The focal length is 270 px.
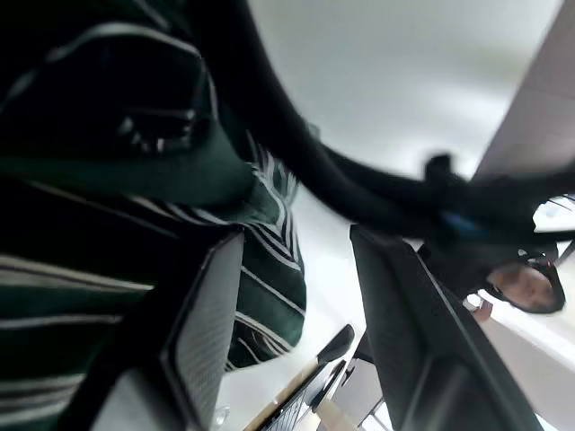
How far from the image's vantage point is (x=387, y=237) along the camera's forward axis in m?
0.078

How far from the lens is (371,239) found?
0.258 feet

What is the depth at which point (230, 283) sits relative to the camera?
0.261ft

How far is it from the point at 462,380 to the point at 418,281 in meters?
0.020

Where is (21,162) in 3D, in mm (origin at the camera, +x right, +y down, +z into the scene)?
(-75, -18, 75)

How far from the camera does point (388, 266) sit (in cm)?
6.8

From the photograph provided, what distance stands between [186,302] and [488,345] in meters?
0.064

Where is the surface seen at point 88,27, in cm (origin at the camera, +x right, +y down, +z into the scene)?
(-5.6, -5.5, 7.4)

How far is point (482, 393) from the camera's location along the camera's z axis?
0.049 meters

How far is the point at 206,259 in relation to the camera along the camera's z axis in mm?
67

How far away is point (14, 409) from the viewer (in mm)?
87

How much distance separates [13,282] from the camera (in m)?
0.075

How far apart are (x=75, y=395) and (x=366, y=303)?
2.83 inches

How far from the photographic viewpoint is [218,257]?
0.072 m

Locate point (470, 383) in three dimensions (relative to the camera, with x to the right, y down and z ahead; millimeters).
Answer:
(34, 30, 51)

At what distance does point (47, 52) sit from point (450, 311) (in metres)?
0.120
